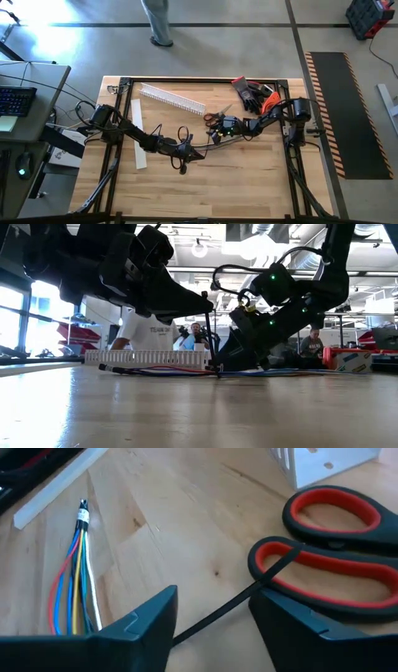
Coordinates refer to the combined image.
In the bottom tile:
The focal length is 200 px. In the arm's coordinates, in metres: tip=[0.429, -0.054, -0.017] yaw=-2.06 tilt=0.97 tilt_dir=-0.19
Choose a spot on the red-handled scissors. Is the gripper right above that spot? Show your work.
Red-handled scissors: at (330, 554)
Where the gripper would land: (218, 594)
Gap right in the image ≈ 0.053 m
Gap up in the image ≈ 0.004 m
Image right, in the arm's axes = (cos(yaw), sin(yaw)) = (cos(-2.06), sin(-2.06)) = (-0.470, -0.883)
Image up, in the arm's axes = (-sin(yaw), cos(yaw)) = (0.883, -0.470)
Move = gap right × image right + gap up × image up = 0.053 × (-0.470, -0.883) + 0.004 × (0.883, -0.470) = (-0.021, -0.049) m
Target = tip + move = (0.429, -0.054) + (-0.021, -0.049) = (0.408, -0.103) m
Length of the move = √((-0.021)² + (-0.049)²) = 0.053 m
Lined up (within 0.02 m)? 0.053 ≥ 0.02, so no
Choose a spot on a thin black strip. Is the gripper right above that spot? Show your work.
Thin black strip: at (249, 594)
Where the gripper would land: (218, 594)
Gap right in the image ≈ 0.018 m
Gap up in the image ≈ -0.006 m
Image right, in the arm's axes = (cos(yaw), sin(yaw)) = (cos(-2.06), sin(-2.06)) = (-0.470, -0.883)
Image up, in the arm's axes = (-sin(yaw), cos(yaw)) = (0.883, -0.470)
Move = gap right × image right + gap up × image up = 0.018 × (-0.470, -0.883) + (-0.006) × (0.883, -0.470) = (-0.014, -0.013) m
Target = tip + move = (0.429, -0.054) + (-0.014, -0.013) = (0.415, -0.067) m
Length of the move = √((-0.014)² + (-0.013)²) = 0.019 m
Lined up (within 0.02 m)? 0.019 < 0.02, so yes
